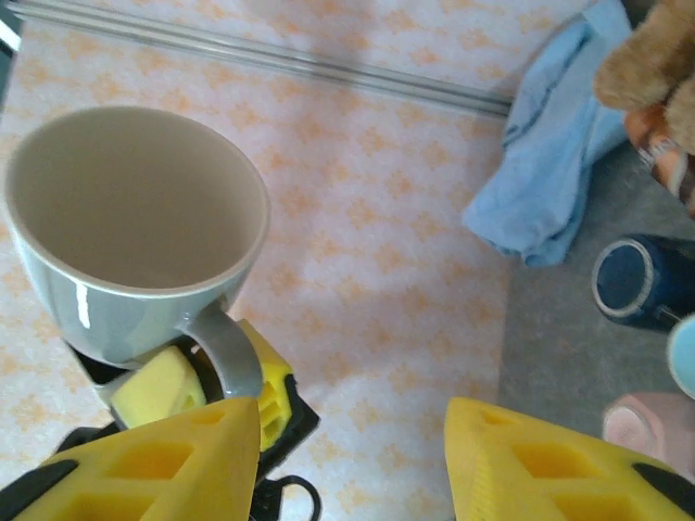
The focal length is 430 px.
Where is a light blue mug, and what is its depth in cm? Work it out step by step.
Position in the image: (138, 212)
Opposite edges: (129, 367), (140, 107)
Span in the image = √((140 - 129)² + (367 - 107)²) = 260 px
True span ≈ 10.2 cm
Distance = focal length · true span / span in the image = 430 · 10.2 / 260 = 16.9 cm
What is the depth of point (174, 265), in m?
0.189
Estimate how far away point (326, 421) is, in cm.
75.2
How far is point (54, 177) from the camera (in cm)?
14.6
